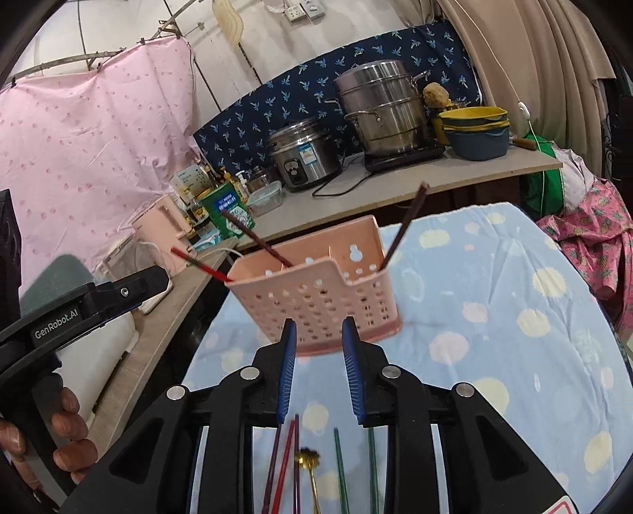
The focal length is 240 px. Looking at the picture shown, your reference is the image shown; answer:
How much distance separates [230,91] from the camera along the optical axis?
3.378 ft

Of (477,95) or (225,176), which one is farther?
(225,176)

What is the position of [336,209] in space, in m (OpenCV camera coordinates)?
(0.050, -0.154, 0.660)

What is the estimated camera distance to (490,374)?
199 mm

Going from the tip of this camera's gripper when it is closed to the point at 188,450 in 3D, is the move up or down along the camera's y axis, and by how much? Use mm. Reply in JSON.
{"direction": "down", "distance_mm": 18}

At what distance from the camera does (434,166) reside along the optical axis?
65.3cm

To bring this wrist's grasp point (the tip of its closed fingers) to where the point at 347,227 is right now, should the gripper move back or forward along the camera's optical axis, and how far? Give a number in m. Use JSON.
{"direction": "forward", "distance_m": 0.159}

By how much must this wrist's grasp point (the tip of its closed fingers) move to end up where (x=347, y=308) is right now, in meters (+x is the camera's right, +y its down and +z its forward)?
(0.033, 0.013, 0.153)

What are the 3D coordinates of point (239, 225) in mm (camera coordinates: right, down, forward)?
(-97, -49, 290)

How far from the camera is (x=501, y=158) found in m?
0.54

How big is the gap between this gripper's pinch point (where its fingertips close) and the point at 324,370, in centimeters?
20.1

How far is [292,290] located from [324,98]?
102.9 cm

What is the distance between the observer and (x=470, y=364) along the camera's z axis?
221mm

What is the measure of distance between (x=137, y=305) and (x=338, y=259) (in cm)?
23.8

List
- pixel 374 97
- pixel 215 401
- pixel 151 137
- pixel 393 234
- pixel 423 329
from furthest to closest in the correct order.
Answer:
pixel 151 137 > pixel 374 97 > pixel 393 234 > pixel 423 329 > pixel 215 401

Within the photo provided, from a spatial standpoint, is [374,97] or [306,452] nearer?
[306,452]

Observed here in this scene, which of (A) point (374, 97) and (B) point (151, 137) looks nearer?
(A) point (374, 97)

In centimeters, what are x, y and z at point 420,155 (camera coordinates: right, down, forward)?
(33.1, -35.7, 69.1)

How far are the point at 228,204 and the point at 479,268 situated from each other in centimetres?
72.7

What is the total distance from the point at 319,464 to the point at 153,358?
403mm

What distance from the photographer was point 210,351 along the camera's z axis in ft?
1.35

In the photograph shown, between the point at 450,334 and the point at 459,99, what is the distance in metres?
1.00

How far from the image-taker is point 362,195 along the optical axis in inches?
26.43

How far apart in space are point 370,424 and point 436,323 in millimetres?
263

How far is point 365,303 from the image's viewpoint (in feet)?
0.91

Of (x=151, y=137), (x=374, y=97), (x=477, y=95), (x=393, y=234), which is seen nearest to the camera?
(x=393, y=234)

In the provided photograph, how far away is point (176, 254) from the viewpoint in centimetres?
23.9
